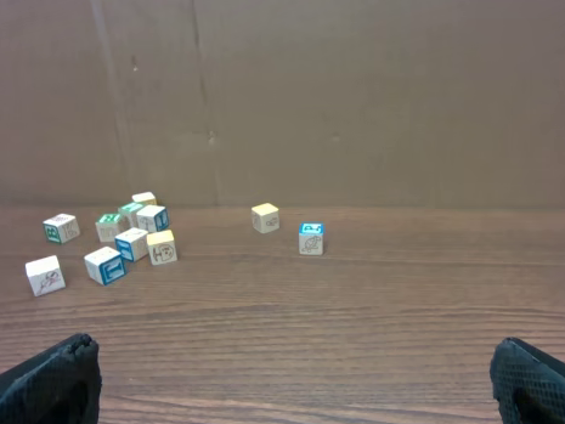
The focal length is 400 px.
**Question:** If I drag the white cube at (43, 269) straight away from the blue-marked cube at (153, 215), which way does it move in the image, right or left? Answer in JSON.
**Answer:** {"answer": "left"}

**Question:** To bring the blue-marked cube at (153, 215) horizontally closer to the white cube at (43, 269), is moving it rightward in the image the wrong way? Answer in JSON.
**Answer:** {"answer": "yes"}

